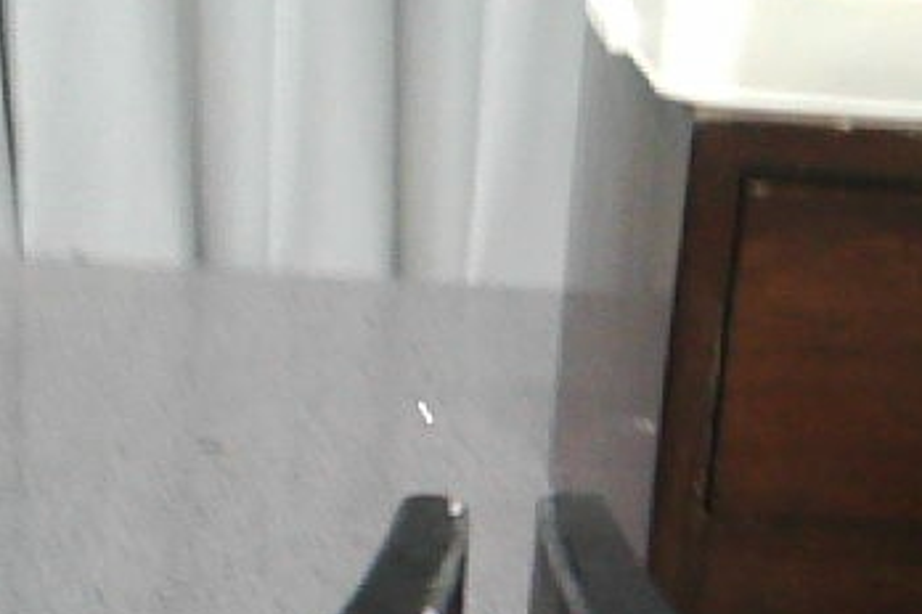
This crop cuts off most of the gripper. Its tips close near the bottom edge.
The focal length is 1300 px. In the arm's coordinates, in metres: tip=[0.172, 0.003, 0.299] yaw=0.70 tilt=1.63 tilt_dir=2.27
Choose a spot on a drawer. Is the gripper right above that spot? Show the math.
Drawer: pixel (867, 284)
Spot straight below the gripper: below the picture
Error right in the picture ≈ 0.085 m
Error up in the picture ≈ 0.170 m
Picture right, in the arm's axes = (cos(yaw), sin(yaw)) = (cos(0.70), sin(0.70)) = (0.765, 0.644)
Picture up, in the arm's axes = (-sin(yaw), cos(yaw)) = (-0.644, 0.765)
Move = error right * picture right + error up * picture up = 0.085 * (0.765, 0.644) + 0.170 * (-0.644, 0.765) = (-0.044, 0.185) m
Goal = tip + move = (0.172, 0.003) + (-0.044, 0.185) = (0.128, 0.188) m
Length of the move = sqrt((-0.044)^2 + 0.185^2) = 0.190 m
Lined up (within 0.02 m)? 0.190 >= 0.02, so no
